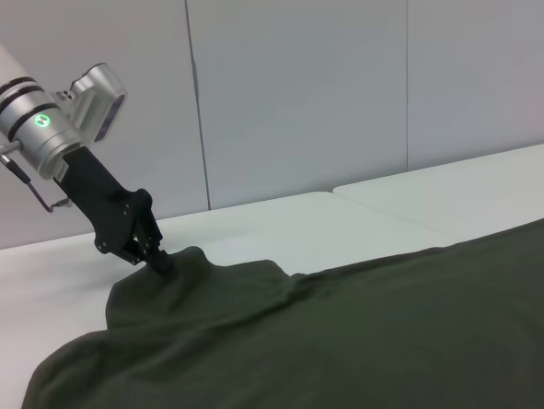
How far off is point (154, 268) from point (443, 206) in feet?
1.414

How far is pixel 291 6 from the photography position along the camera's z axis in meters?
0.866

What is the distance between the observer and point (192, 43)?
81.4 cm

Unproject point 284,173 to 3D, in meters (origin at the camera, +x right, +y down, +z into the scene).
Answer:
(0.022, -0.052, 0.934)

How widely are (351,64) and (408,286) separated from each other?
508mm

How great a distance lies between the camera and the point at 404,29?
0.963 meters

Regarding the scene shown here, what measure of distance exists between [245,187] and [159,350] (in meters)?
0.481

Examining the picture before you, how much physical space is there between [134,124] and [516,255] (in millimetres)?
533

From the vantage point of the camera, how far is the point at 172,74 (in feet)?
2.666

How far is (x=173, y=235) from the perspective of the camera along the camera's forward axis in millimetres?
776

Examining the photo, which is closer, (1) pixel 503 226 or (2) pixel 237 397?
(2) pixel 237 397

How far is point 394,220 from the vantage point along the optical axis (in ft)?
2.483

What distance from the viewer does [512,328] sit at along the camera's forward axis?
448 millimetres

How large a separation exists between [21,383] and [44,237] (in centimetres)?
38.6

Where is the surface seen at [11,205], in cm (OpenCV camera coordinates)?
(-35.3, 0.2, 77.0)

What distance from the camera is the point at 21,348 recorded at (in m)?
0.500

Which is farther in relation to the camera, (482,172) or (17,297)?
(482,172)

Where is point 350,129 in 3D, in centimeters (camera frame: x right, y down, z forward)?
(13.6, -13.1, 96.7)

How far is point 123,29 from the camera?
2.529 ft

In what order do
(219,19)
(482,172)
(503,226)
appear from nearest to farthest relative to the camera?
(503,226) < (219,19) < (482,172)

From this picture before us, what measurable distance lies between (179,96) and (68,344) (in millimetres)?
459

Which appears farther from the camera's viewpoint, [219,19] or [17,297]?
[219,19]

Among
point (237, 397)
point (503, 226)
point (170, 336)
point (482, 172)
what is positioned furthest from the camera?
point (482, 172)
